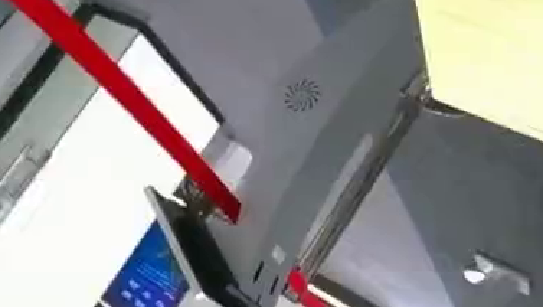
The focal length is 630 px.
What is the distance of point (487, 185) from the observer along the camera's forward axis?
2.695 metres

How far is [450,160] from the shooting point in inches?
106.91

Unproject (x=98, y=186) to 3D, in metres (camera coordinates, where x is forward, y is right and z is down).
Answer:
(3.591, -0.987, 0.196)

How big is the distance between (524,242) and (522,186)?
0.615 meters

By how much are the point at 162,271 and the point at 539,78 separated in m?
8.063

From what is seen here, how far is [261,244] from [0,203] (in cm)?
227.4

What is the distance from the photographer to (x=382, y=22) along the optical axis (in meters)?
1.590

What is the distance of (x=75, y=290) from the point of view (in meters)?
3.680

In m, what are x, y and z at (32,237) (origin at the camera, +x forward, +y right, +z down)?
(3.314, -1.273, 0.449)

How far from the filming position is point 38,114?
3453 millimetres

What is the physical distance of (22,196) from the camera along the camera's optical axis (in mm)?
3210

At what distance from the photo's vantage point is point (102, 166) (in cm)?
357.5

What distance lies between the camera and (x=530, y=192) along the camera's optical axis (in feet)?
8.268

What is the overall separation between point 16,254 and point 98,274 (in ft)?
2.085

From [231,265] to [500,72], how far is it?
3.221 feet

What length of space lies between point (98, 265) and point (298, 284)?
219.2cm

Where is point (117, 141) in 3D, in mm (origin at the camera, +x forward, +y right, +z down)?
(3601, -875, -57)

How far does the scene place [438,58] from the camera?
21.76 inches
